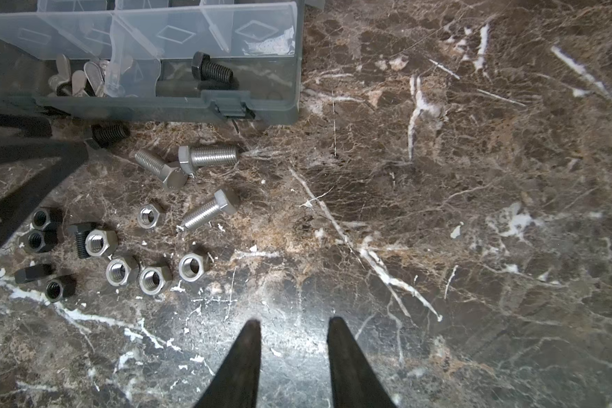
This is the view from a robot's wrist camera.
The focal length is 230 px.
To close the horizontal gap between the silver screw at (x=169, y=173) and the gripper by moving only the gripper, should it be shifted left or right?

Left.

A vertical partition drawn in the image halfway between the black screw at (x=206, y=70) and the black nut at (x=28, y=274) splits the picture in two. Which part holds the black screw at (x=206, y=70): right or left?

Right.

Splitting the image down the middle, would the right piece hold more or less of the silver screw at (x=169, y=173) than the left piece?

Less.

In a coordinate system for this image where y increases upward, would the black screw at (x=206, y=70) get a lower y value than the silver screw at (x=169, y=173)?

No.

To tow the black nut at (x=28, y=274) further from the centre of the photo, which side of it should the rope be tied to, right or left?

Left.

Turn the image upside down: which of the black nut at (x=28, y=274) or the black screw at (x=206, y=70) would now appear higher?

The black nut.

